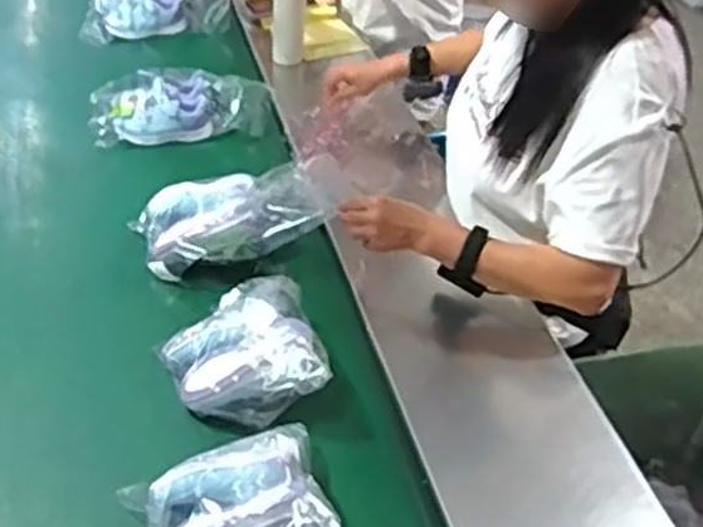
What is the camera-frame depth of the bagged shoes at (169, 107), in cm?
159.7
